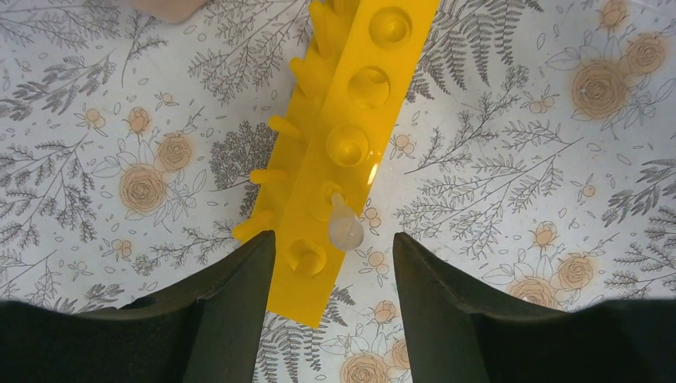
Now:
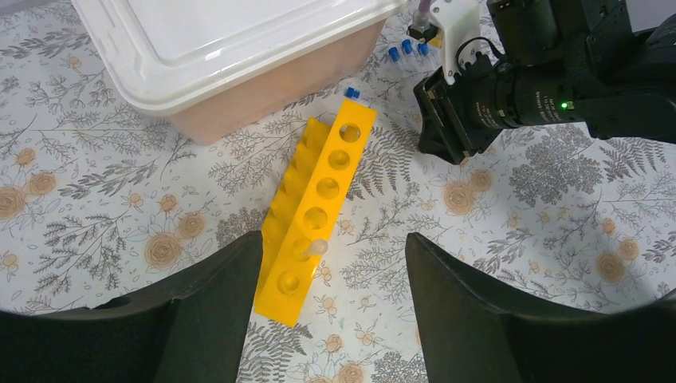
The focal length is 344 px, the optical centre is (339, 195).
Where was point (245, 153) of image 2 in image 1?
[239, 33]
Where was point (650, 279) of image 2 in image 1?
out of view
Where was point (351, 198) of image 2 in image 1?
[411, 98]
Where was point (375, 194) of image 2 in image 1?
[451, 89]
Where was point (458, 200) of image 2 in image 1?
[597, 93]
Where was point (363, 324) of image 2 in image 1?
hidden
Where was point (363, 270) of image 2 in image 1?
[430, 212]
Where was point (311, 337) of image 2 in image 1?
[353, 303]
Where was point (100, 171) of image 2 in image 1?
[37, 77]
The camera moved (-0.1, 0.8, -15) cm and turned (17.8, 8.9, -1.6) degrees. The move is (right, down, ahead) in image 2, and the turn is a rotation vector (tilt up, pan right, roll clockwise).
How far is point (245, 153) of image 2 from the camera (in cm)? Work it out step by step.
In image 1: (239, 33)
Lens distortion: small
With the camera's turn undone = (239, 33) rotated by (-17.8, -8.9, 1.6) degrees = (193, 142)
Shift in x = 193 - 245 = -52 px
Pixels from centre = 193 - 339 = -146 px
Depth = (focal length * move right - pixels from centre * move ahead) / shift = (344 * (-0.1) - (-146) * (-15)) / (-52) = (-34.4 - 2190) / (-52) = -2224.4 / (-52) = 42.8 cm
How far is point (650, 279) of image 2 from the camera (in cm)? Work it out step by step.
In image 1: out of view, so can't triangulate
Estimated depth ~ 45.0 cm
